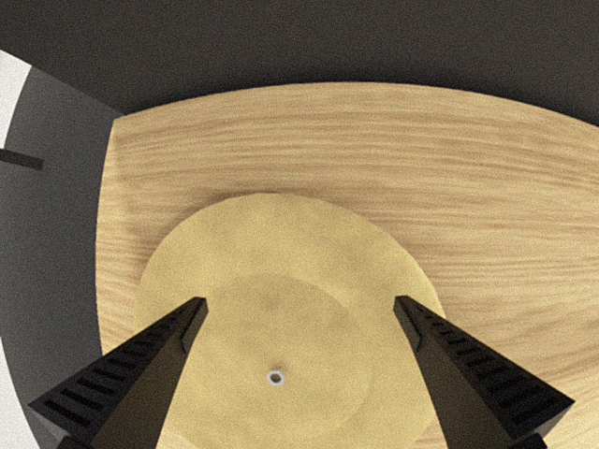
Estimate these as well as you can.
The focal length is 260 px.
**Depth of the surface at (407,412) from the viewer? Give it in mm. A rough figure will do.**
about 148 mm

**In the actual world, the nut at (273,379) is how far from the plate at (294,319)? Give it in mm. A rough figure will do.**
about 53 mm

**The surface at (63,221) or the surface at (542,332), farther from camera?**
the surface at (63,221)

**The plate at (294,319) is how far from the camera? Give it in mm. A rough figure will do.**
about 179 mm

